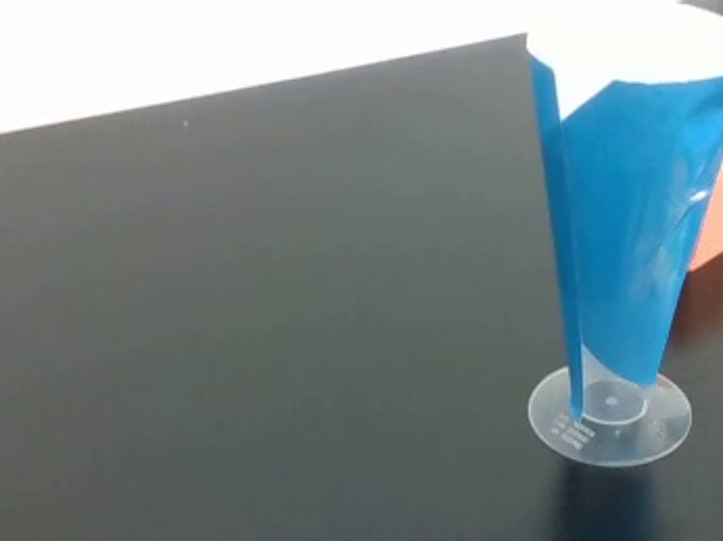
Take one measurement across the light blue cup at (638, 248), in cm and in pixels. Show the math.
Physical size ≈ 13.5 cm
Endpoints: (637, 9), (639, 462)
Apparent size = √((639 - 637)² + (462 - 9)²) = 453 px
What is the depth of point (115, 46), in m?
0.60
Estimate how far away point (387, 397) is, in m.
0.42
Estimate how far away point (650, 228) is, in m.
0.35
